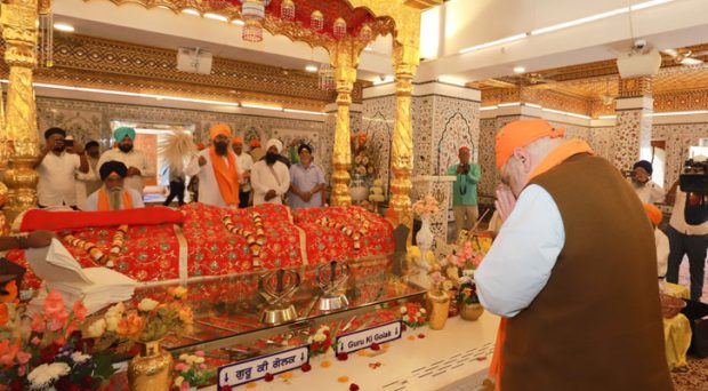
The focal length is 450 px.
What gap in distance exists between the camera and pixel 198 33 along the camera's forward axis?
5.46m

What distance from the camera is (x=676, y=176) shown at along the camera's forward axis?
10.9 m

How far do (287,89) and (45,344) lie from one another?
30.4ft

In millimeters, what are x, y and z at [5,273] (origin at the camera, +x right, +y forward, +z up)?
(-1666, 2160, -374)

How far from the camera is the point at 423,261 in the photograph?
134 inches

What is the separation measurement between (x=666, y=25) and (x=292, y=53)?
433 centimetres

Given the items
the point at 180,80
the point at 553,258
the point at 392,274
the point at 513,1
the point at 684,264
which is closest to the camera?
the point at 553,258

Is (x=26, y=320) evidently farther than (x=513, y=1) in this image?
No

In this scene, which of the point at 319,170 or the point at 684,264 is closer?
the point at 319,170

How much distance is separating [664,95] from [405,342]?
11.6 meters

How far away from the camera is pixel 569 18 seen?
507cm

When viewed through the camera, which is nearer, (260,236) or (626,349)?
(626,349)

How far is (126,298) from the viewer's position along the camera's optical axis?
2227mm

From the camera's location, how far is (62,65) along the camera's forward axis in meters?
7.60

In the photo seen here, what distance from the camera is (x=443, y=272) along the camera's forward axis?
9.54 ft

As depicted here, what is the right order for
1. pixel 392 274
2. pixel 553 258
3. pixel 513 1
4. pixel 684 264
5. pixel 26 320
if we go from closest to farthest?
1. pixel 553 258
2. pixel 26 320
3. pixel 392 274
4. pixel 513 1
5. pixel 684 264

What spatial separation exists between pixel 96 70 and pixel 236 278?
6.82 metres

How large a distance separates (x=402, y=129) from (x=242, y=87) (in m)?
5.95

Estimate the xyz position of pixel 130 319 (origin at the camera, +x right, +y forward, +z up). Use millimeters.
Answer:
(-777, 1573, -431)

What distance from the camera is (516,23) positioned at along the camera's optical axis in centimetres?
560

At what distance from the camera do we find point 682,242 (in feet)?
15.7

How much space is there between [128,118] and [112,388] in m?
8.26

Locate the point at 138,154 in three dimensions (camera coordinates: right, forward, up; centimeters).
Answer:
(-270, 567, 51)
